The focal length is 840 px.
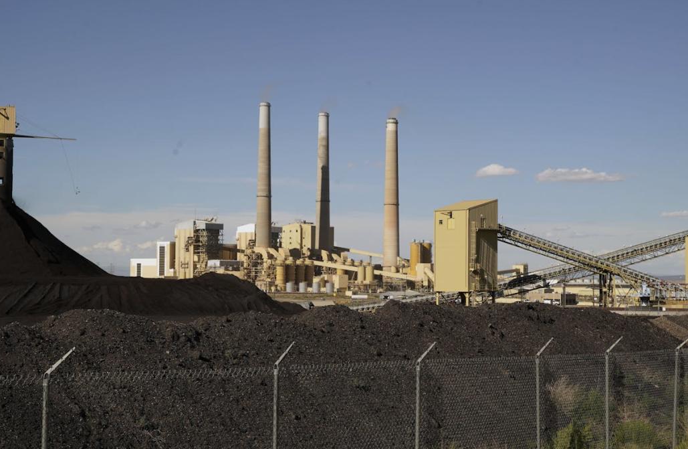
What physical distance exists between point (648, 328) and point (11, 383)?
885 inches

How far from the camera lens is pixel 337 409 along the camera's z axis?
13.8 m

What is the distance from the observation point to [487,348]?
21.2 meters

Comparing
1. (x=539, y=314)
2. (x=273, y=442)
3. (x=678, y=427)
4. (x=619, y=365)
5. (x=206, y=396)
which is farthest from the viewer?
(x=539, y=314)

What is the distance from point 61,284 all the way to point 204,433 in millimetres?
34130

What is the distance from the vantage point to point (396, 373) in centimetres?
1617

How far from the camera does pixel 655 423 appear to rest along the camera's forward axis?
16176 mm

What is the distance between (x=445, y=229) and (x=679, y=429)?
33.1 meters

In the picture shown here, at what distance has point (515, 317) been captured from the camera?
25156 millimetres

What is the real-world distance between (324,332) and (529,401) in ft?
15.6

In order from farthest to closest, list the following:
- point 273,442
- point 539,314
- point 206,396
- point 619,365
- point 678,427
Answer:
point 539,314 > point 619,365 > point 678,427 > point 206,396 > point 273,442

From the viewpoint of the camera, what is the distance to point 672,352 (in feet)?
50.3

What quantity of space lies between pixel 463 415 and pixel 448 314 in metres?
8.44

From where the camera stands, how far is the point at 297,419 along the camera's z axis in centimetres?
1319

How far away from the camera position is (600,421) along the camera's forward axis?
15.7 metres

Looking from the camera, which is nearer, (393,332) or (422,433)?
(422,433)

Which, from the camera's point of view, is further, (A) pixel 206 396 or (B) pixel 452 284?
(B) pixel 452 284

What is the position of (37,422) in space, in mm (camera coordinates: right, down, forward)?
(-4098, 2643, 11197)

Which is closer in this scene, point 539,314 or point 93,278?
point 539,314

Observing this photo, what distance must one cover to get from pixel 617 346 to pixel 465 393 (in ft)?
33.7

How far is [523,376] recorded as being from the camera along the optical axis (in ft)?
59.3

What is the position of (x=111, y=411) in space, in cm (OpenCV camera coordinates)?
(-334, 269, 1208)

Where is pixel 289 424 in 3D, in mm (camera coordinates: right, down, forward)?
(-848, 3093, 13012)
